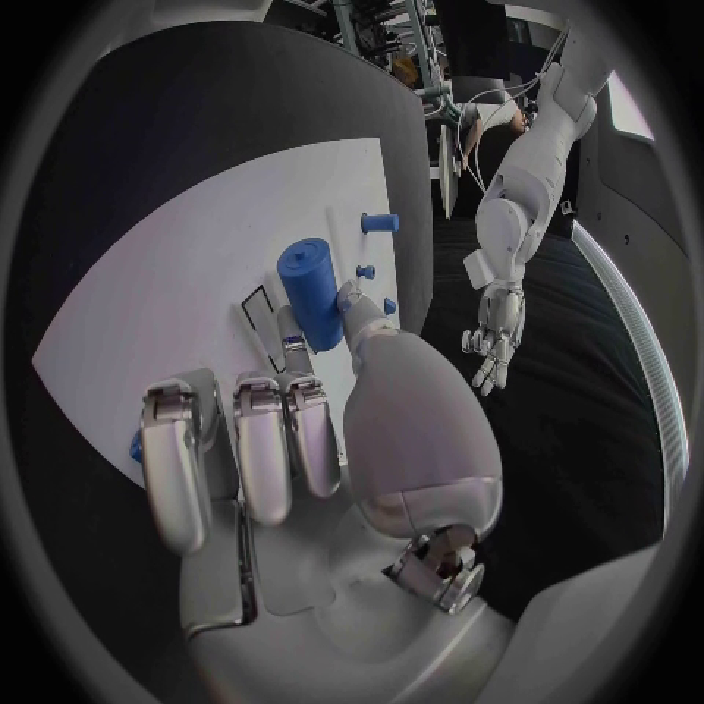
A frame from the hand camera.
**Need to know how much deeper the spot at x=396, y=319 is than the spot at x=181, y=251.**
Depth difference is 31.0 centimeters.

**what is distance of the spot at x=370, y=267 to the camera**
Roughly 21.8 centimeters from the viewpoint.

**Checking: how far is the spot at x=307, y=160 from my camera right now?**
It's roughly 14.3 centimeters from the lens.

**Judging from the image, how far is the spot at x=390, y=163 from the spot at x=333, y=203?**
Looks like 19.5 centimeters.

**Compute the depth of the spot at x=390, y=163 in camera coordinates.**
I'd say 27.9 centimeters.

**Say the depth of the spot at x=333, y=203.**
I'd say 17.9 centimeters.

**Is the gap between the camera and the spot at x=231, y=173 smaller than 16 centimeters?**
Yes.

